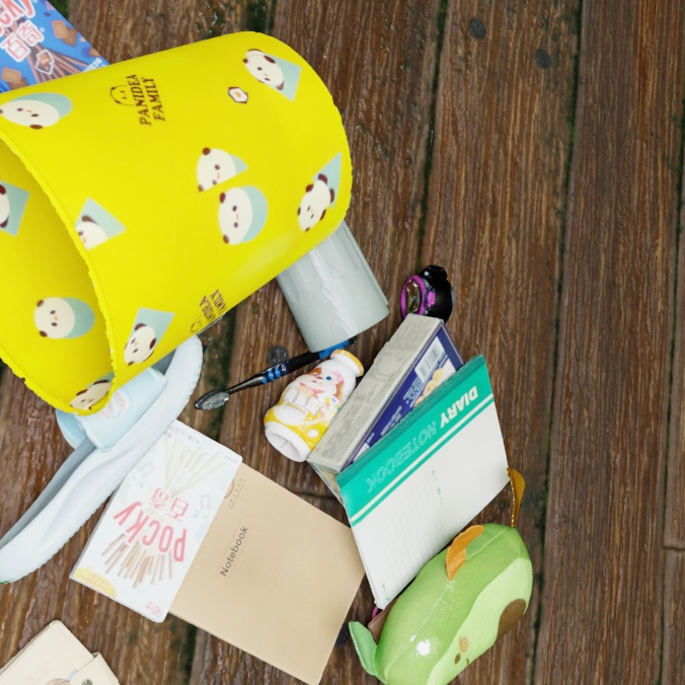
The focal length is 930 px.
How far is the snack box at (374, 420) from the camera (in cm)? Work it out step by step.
Endpoints: (444, 326), (327, 488)
Physical size: about 18.9 cm
Size in the image = sqrt((444 - 327)^2 + (488 - 326)^2) = 200 px
Depth = focal length * physical size / size in the image = 930 * 18.9 / 200 = 87.9 cm
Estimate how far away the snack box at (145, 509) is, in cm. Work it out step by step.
Endpoints: (201, 433), (116, 601)
Physical size: about 16.0 cm
Size in the image = sqrt((201 - 116)^2 + (601 - 433)^2) = 188 px
Depth = focal length * physical size / size in the image = 930 * 16.0 / 188 = 79.1 cm
